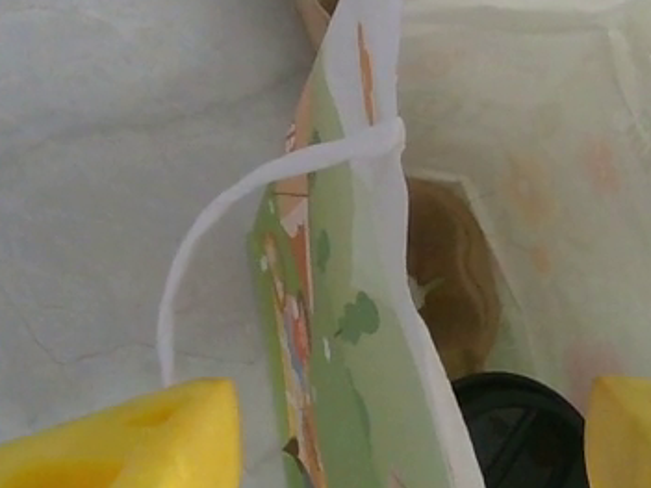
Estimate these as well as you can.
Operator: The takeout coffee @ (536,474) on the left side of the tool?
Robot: No.
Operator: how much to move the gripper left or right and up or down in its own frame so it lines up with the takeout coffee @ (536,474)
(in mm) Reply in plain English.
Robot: The sideways and vertical offset from the gripper's axis to the takeout coffee @ (536,474) is 47 mm to the right and 150 mm down.
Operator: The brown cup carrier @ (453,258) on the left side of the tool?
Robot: No.
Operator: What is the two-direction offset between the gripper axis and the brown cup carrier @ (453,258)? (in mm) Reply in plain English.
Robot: The in-plane displacement from the gripper axis to the brown cup carrier @ (453,258) amounts to 24 mm to the right and 151 mm down.
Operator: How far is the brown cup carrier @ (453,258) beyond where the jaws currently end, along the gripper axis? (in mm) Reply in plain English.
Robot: For the fingertips to be even with the brown cup carrier @ (453,258), the arm must advance 250 mm.
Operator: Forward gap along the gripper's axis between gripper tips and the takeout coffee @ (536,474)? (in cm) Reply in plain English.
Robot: The approach-axis offset between the TCP and the takeout coffee @ (536,474) is 11.5 cm.
